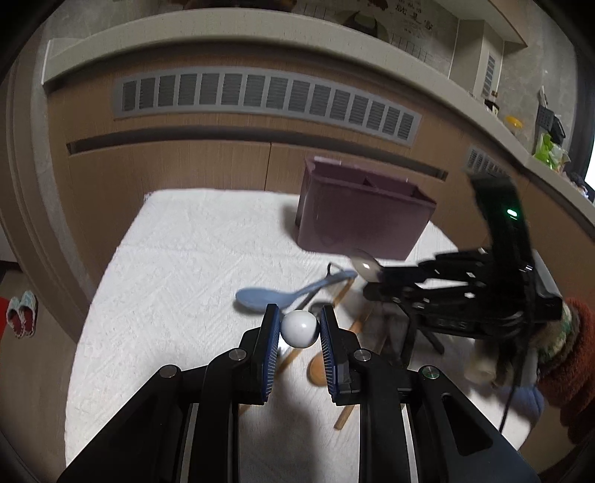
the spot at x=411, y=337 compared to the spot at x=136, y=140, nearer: the spot at x=411, y=337
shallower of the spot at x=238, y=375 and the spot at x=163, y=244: the spot at x=238, y=375
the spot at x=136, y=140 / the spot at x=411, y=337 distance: 52.4 centimetres
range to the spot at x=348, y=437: 13.4 centimetres
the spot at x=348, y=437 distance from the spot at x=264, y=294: 15.5 centimetres
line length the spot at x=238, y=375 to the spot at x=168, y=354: 13.8 centimetres
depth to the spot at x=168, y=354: 16.0 centimetres
